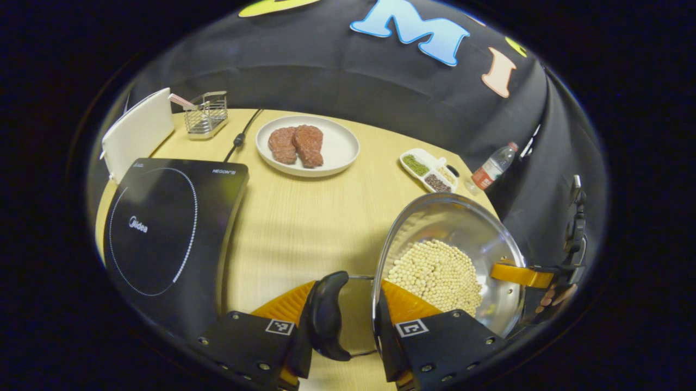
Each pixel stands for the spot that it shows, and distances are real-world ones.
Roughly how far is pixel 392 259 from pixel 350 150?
271mm

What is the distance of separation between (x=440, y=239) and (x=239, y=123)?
1.789ft

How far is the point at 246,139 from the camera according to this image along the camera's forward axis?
1.061ft

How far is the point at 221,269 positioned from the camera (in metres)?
0.13

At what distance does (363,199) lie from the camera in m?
0.31

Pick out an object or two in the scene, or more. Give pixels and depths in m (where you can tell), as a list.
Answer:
- cable (240, 137)
- white board (138, 130)
- wire rack (205, 113)
- white plate (340, 144): 0.384 m
- cooktop (163, 228)
- wooden table (304, 217): 0.254 m

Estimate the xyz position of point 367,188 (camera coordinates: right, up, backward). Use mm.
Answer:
(39, 26, -334)

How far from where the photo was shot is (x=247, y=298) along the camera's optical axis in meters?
0.15

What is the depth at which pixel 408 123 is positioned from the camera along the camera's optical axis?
0.56 metres

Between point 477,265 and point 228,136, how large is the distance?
1.969ft

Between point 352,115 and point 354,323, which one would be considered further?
point 352,115

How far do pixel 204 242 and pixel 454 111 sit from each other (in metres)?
0.82

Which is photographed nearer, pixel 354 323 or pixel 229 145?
pixel 354 323

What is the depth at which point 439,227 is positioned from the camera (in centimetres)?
22.8

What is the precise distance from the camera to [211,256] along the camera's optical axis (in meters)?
0.13

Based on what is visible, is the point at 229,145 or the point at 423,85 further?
the point at 423,85

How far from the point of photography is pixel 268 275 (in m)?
0.18

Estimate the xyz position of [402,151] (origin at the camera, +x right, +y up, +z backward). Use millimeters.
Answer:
(165, 165, -481)
